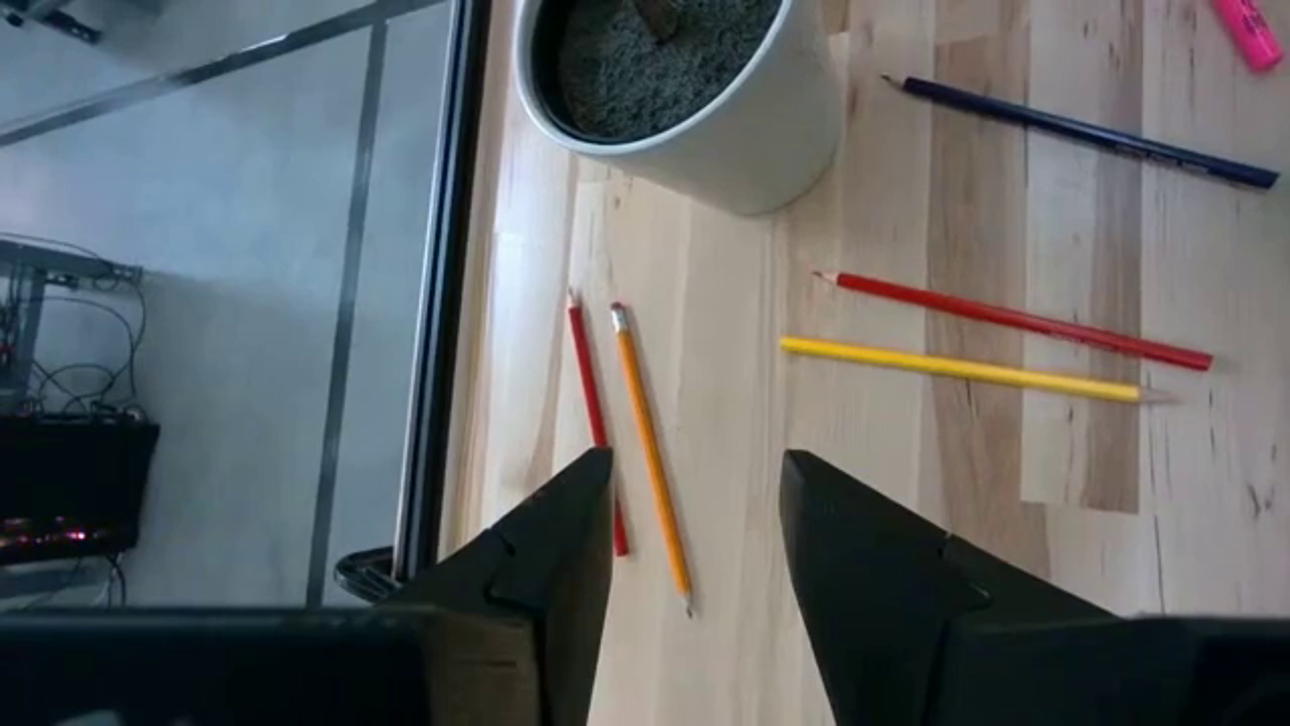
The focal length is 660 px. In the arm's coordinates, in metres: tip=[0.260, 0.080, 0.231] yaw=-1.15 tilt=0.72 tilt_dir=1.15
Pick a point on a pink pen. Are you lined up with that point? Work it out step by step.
Pink pen: pixel (1260, 47)
Spot straight below the gripper: (925, 478)
Gap right in the picture ≈ 0.143 m
Gap up in the picture ≈ 0.177 m
Picture right, in the arm's axes = (cos(yaw), sin(yaw)) = (cos(-1.15), sin(-1.15)) = (0.408, -0.913)
Picture up, in the arm's axes = (-sin(yaw), cos(yaw)) = (0.913, 0.408)
Move = gap right × picture right + gap up × picture up = 0.143 × (0.408, -0.913) + 0.177 × (0.913, 0.408) = (0.220, -0.058) m
Target = tip + move = (0.260, 0.080) + (0.220, -0.058) = (0.480, 0.022) m
Length of the move = √(0.220² + (-0.058)²) = 0.228 m
Lined up (within 0.02 m)? 0.228 ≥ 0.02, so no
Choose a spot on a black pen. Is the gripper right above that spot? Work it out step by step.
Black pen: pixel (1103, 138)
Spot straight below the gripper: (925, 478)
Gap right in the picture ≈ 0.087 m
Gap up in the picture ≈ 0.153 m
Picture right, in the arm's axes = (cos(yaw), sin(yaw)) = (cos(-1.15), sin(-1.15)) = (0.408, -0.913)
Picture up, in the arm's axes = (-sin(yaw), cos(yaw)) = (0.913, 0.408)
Move = gap right × picture right + gap up × picture up = 0.087 × (0.408, -0.913) + 0.153 × (0.913, 0.408) = (0.175, -0.017) m
Target = tip + move = (0.260, 0.080) + (0.175, -0.017) = (0.435, 0.063) m
Length of the move = √(0.175² + (-0.017)²) = 0.176 m
Lined up (within 0.02 m)? 0.176 ≥ 0.02, so no
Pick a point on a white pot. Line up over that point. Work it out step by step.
White pot: pixel (740, 158)
Spot straight below the gripper: (925, 478)
Gap right in the picture ≈ -0.054 m
Gap up in the picture ≈ 0.138 m
Picture right, in the arm's axes = (cos(yaw), sin(yaw)) = (cos(-1.15), sin(-1.15)) = (0.408, -0.913)
Picture up, in the arm's axes = (-sin(yaw), cos(yaw)) = (0.913, 0.408)
Move = gap right × picture right + gap up × picture up = -0.054 × (0.408, -0.913) + 0.138 × (0.913, 0.408) = (0.104, 0.106) m
Target = tip + move = (0.260, 0.080) + (0.104, 0.106) = (0.364, 0.186) m
Length of the move = √(0.104² + 0.106²) = 0.148 m
Already lined up (within 0.02 m)? 0.148 ≥ 0.02, so no
